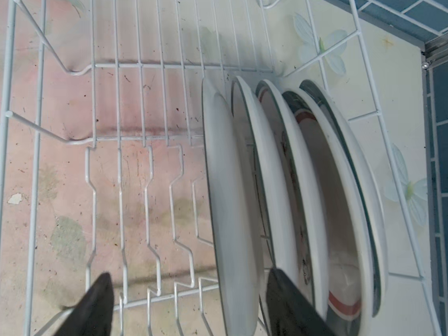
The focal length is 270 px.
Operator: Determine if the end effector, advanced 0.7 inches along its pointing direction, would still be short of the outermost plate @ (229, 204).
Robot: yes
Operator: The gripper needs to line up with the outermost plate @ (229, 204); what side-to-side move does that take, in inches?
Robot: 0.9 inches to the right
